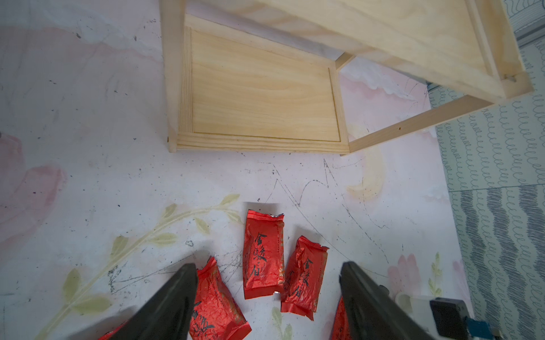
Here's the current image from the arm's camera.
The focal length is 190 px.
the red tea bag @ (218, 321) offset from gripper (L/R): left by 5 cm
forward fingertip travel left to the red packet @ (264, 235): 12 cm
distance camera to the red tea bag @ (218, 321): 21 cm
Wrist image vertical direction from the gripper axis for the red tea bag @ (218, 321): down
